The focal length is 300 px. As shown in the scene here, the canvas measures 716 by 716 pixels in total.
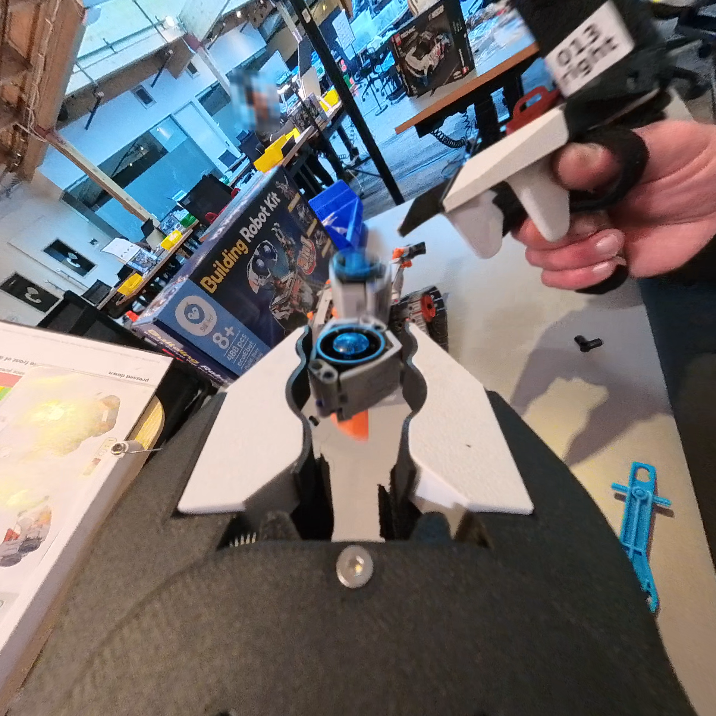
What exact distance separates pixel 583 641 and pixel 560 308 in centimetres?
33.5

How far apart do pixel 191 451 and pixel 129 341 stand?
145.2 cm

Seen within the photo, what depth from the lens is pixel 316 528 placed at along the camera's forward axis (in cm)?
30.2

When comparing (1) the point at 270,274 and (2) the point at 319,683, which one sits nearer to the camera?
(2) the point at 319,683

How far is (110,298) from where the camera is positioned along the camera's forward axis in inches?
180.58

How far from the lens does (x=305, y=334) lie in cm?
12.2

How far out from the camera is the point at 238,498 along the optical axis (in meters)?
0.06

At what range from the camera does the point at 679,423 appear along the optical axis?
20.6cm

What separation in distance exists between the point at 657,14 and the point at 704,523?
2.019 ft

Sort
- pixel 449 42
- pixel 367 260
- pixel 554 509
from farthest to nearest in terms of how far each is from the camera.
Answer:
pixel 449 42, pixel 367 260, pixel 554 509

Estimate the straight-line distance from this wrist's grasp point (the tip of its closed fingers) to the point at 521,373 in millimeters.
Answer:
216

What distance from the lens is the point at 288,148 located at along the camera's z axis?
247.1 cm

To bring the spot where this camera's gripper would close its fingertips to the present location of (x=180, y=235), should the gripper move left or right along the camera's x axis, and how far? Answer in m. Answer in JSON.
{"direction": "left", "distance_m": 2.500}

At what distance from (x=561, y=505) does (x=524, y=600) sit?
0.95 inches

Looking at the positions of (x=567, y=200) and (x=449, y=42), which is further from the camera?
(x=449, y=42)

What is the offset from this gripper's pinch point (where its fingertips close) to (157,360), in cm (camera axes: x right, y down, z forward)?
(-23.7, 1.9, 20.4)

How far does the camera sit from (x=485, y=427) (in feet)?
0.26

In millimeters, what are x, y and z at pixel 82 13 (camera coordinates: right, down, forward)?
(-3027, -3785, 3298)

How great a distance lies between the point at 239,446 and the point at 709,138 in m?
0.26

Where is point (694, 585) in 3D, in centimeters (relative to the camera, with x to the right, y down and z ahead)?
(18.8, 12.7, 16.8)

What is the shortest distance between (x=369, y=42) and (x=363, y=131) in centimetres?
437.4

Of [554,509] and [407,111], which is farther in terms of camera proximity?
[407,111]

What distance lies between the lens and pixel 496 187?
0.657 ft

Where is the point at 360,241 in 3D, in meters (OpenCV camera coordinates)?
(0.005, -0.264, 0.682)

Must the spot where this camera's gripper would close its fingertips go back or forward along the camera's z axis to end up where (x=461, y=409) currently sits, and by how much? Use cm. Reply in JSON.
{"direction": "back", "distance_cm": 6.6}

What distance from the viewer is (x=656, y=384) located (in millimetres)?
230

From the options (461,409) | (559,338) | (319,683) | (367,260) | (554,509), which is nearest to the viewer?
(319,683)
